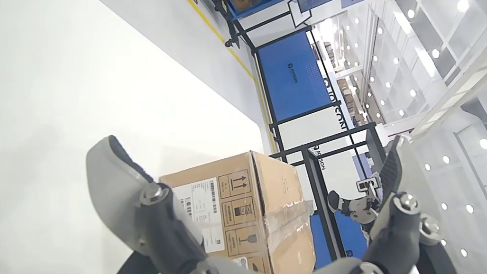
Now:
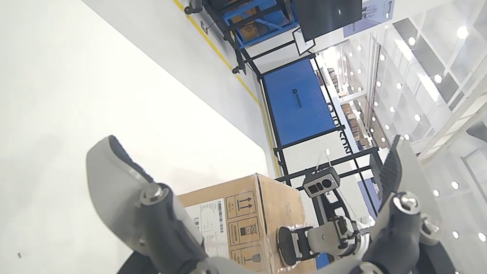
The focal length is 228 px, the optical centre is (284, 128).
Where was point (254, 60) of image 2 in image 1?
[248, 33]
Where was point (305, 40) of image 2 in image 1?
[301, 10]
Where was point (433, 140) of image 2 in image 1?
[427, 116]
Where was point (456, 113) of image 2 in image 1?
[451, 89]
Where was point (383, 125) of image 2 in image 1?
[378, 101]
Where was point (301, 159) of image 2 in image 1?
[297, 135]
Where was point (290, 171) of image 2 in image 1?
[286, 147]
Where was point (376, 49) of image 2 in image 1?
[374, 22]
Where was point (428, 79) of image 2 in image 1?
[426, 54]
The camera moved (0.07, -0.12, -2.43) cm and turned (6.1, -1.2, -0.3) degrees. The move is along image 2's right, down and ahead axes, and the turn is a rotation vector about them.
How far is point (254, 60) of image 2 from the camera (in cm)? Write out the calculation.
Same point in image 1: (248, 33)
Lens distortion: small
With the camera's turn undone = (248, 33) rotated by (-6.1, 1.2, 0.3) degrees = (255, 60)
Shift in x = 255 - 254 = 1 px, too small to triangulate
Depth by eye ≈ 400.8 cm
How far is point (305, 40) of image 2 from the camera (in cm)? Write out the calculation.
Same point in image 1: (301, 10)
Lens distortion: small
With the camera's turn undone = (301, 10) rotated by (-6.1, 1.2, 0.3) degrees = (305, 39)
Shift in y = 39 - 40 = -1 px, too small to triangulate
Depth by eye ≈ 303.2 cm
